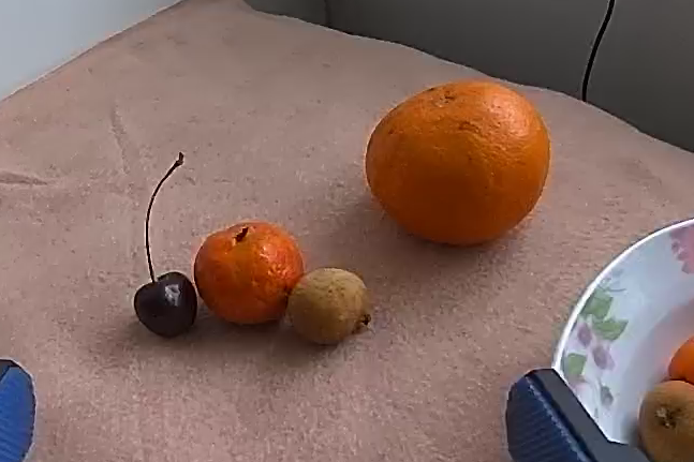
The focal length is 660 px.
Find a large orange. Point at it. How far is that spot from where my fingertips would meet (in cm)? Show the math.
Where the fingertips would meet: at (268, 376), depth ≈ 12.9 cm
Large orange: at (459, 162), depth ≈ 22.9 cm
Forward = object depth − fingertip depth = 22.9 − 12.9 = 10.0 cm
Right of the fingertips ≈ 6.9 cm
Down from the fingertips ≈ -4.8 cm
Total distance = √(forward² + right² + down²) = √(10.0² + 6.9² + (-4.8)²) = 13.1 cm
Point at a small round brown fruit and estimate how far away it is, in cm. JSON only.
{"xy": [679, 418], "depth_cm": 15.8}
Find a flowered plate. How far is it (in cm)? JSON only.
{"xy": [685, 278], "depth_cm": 19.8}
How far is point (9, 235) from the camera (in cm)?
31.2
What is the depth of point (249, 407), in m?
0.222
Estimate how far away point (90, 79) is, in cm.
41.2
